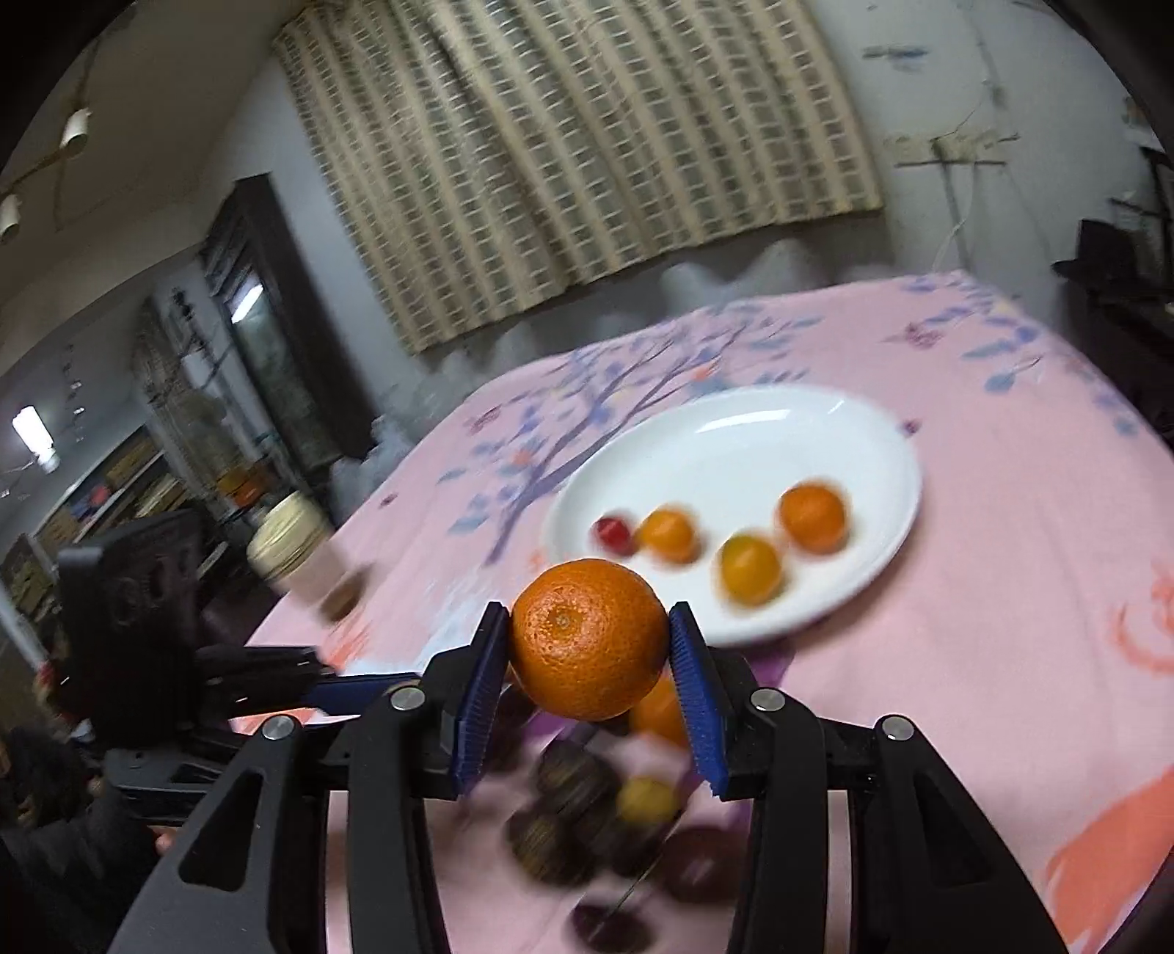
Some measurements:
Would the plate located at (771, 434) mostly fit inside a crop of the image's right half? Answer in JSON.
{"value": "yes"}
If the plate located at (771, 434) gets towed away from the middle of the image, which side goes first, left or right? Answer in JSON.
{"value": "right"}
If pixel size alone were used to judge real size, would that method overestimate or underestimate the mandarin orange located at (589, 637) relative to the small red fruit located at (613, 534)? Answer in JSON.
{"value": "overestimate"}
